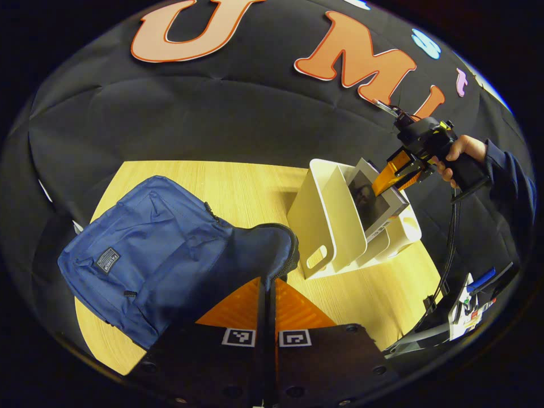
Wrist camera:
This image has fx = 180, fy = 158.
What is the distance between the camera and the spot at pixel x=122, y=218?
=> 0.243m
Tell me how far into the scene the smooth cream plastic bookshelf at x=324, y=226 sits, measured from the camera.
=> 0.328m
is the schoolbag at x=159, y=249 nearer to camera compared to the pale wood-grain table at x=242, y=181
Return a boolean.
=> true
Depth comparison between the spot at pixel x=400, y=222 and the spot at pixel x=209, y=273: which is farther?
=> the spot at pixel x=400, y=222
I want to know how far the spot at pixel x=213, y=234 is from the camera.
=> 0.306m
